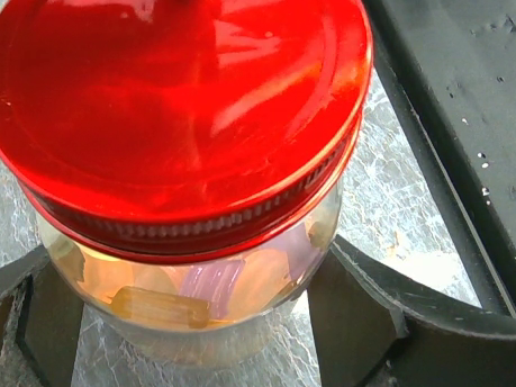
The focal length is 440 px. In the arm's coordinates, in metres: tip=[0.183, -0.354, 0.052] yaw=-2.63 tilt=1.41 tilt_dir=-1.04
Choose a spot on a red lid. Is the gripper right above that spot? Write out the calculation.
Red lid: pixel (173, 125)
Spot straight below the gripper: (199, 232)
Gap right in the picture ~ 0.005 m (measured parallel to the ground, though from here the point appears left of the landing spot)
Gap up in the picture ~ -0.021 m (measured parallel to the ground, though from here the point appears above the landing spot)
Picture right, in the arm's axes = (cos(yaw), sin(yaw)) = (cos(-2.63), sin(-2.63)) = (-0.872, -0.490)
Picture up, in the arm's axes = (-sin(yaw), cos(yaw)) = (0.490, -0.872)
Move = gap right * picture right + gap up * picture up = 0.005 * (-0.872, -0.490) + (-0.021) * (0.490, -0.872) = (-0.015, 0.016) m
New position = tip + move = (0.183, -0.354) + (-0.015, 0.016) = (0.168, -0.338) m
Distance to move = sqrt((-0.015)**2 + 0.016**2) = 0.022 m
Lined up (within 0.02 m)? 0.022 >= 0.02, so no
